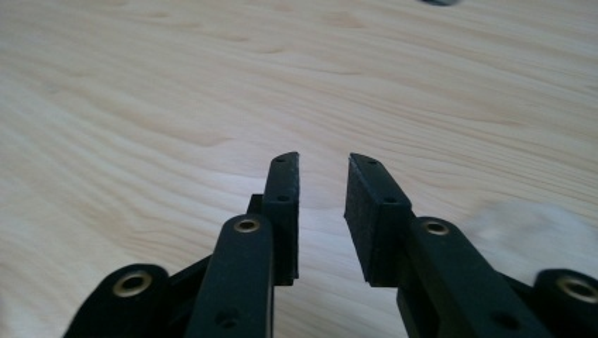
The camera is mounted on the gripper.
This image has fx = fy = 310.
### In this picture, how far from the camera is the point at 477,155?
Looks like 187 mm.

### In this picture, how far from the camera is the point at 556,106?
Looks like 213 mm.

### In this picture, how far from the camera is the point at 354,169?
Looks like 95 mm.

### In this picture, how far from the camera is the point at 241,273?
Looks like 56 mm.

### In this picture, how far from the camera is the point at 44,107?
Looks like 207 mm.

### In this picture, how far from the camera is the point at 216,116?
Looks like 203 mm.

